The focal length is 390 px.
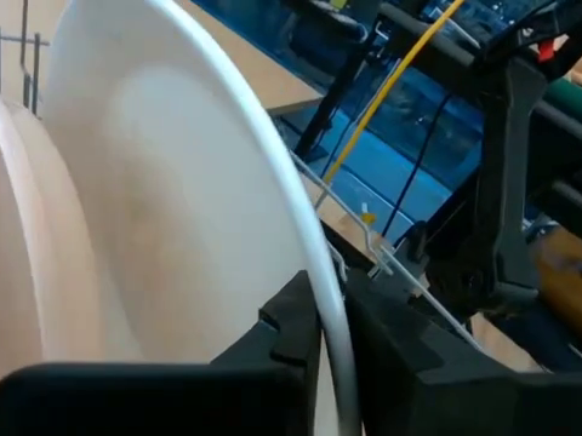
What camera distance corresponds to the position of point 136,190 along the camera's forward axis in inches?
6.47

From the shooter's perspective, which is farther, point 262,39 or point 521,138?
point 262,39

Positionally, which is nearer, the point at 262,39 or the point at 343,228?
the point at 343,228

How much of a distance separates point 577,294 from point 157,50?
1213mm

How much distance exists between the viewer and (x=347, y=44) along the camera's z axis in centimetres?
159.4

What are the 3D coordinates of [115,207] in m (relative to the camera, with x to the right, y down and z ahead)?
(-0.079, -0.005, 0.175)

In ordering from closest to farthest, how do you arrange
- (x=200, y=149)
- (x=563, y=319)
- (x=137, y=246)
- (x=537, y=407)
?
(x=537, y=407), (x=200, y=149), (x=137, y=246), (x=563, y=319)

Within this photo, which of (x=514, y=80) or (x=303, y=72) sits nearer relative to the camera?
(x=514, y=80)

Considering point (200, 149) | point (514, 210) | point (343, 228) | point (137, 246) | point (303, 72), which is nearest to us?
point (200, 149)

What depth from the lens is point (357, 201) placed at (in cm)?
234.8

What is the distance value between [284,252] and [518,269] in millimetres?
378

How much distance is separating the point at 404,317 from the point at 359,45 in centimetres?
169.0

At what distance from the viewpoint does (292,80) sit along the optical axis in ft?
3.472

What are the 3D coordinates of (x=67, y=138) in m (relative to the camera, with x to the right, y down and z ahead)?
(-0.104, -0.037, 0.180)

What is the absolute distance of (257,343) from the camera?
6.5 cm

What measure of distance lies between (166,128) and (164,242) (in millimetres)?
46

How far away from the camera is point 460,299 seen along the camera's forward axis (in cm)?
42.6

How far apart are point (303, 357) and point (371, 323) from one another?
1.9 centimetres

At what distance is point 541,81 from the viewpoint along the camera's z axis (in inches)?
18.22

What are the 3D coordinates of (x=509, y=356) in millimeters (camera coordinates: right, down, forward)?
(314, 200, 563)

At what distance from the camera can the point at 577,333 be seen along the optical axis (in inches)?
40.49

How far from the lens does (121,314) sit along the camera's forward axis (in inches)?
7.11

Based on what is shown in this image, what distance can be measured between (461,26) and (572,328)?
0.850 meters
